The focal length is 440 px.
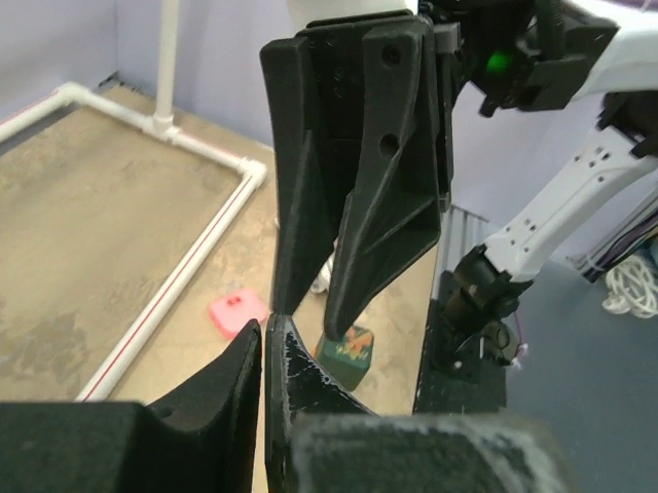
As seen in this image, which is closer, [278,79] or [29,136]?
[278,79]

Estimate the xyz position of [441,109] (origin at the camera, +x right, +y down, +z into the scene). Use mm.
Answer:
(47, -58, 192)

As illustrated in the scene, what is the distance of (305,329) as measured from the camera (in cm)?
59.6

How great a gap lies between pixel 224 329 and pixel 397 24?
45.0cm

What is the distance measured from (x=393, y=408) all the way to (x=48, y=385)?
50.1 cm

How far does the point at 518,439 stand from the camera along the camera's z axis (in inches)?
1.34

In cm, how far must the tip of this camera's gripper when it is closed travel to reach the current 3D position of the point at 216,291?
47.3

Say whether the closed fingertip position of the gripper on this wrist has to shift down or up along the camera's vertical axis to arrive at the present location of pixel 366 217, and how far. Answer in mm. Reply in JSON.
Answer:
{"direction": "up", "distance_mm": 37}

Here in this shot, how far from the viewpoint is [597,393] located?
2.228 feet

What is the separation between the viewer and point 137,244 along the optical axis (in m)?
0.610

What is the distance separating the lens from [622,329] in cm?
80.2

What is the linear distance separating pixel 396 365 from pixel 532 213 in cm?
26.0

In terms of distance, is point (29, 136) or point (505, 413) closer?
point (505, 413)

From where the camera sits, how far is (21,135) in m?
0.678

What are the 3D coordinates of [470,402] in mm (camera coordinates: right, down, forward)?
(187, 207, 600)

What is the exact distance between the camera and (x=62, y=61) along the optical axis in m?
0.745

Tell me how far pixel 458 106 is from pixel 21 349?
741 mm

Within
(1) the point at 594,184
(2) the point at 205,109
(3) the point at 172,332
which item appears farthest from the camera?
(2) the point at 205,109

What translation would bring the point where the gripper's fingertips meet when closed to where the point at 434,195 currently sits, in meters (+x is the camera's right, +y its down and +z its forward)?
(0.066, -0.048, 0.055)

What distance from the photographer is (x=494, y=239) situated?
0.582 meters

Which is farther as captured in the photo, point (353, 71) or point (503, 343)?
point (503, 343)

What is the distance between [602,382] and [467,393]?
0.248 m

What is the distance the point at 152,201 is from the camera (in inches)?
26.59

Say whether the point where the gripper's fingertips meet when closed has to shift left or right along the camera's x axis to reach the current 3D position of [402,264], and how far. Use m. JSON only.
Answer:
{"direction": "right", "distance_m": 0.052}

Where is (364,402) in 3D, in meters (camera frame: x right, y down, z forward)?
(0.006, 0.027, 0.078)

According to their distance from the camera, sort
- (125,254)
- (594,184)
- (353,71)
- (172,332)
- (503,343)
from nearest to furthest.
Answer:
(353,71) → (594,184) → (172,332) → (125,254) → (503,343)

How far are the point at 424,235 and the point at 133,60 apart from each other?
0.905 meters
